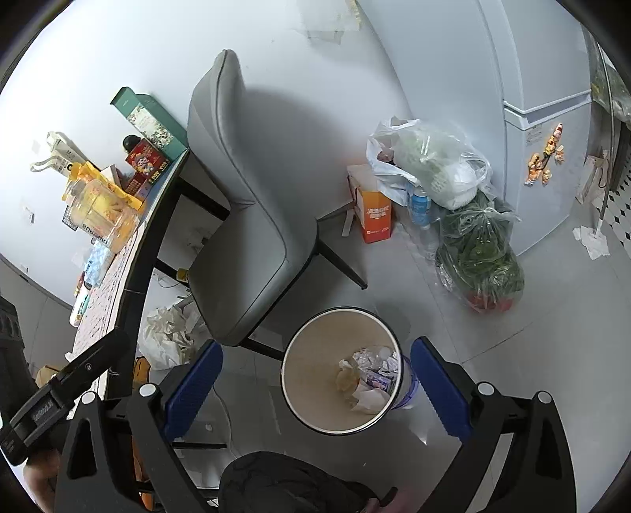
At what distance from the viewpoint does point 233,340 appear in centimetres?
58.5

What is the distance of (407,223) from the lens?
2.791 ft

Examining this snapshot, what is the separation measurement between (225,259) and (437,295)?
0.723m

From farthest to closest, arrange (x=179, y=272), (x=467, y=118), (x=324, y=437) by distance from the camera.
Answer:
(x=179, y=272) > (x=324, y=437) > (x=467, y=118)

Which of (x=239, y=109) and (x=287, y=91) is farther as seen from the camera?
(x=287, y=91)

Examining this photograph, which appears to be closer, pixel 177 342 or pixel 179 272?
pixel 179 272

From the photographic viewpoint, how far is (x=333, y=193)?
1021mm

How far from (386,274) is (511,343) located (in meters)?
0.549

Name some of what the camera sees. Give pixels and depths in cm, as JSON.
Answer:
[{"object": "trash", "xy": [369, 375], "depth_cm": 57.3}]

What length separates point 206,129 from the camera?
0.598 meters

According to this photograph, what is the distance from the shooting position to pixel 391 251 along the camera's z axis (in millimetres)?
954

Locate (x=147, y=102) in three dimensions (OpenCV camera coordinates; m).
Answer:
(-0.551, -0.554, 0.502)

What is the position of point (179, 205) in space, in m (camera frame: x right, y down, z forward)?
(-0.599, -0.287, 0.923)

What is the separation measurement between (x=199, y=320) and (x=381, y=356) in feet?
3.628

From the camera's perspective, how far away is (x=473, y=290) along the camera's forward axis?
59.4 centimetres

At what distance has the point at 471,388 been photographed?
6.5 centimetres

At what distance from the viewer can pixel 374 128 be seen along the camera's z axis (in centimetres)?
79.3

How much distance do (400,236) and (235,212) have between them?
0.666 meters
